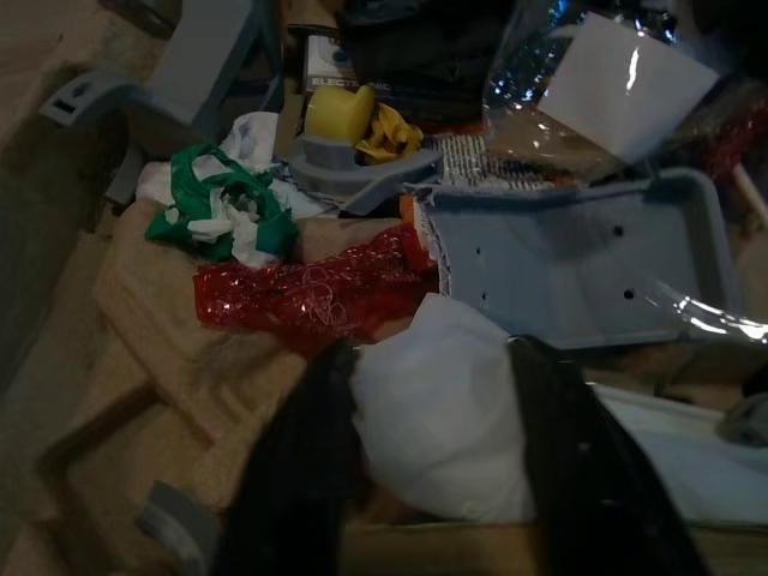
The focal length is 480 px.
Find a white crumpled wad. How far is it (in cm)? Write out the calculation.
Location: (445, 414)
Opposite edges: (422, 304), (451, 518)
Span in the image = sqrt((451 - 422)^2 + (518 - 304)^2) = 216 px
Actual span ≈ 4.6 cm
Depth = focal length * actual span / span in the image = 480 * 4.6 / 216 = 10.2 cm
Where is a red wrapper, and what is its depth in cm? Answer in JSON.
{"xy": [307, 294], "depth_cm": 14.2}
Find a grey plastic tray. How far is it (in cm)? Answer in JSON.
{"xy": [576, 270], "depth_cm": 14.7}
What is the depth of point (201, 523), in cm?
12.4
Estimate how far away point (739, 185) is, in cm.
17.8
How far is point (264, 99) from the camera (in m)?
0.195
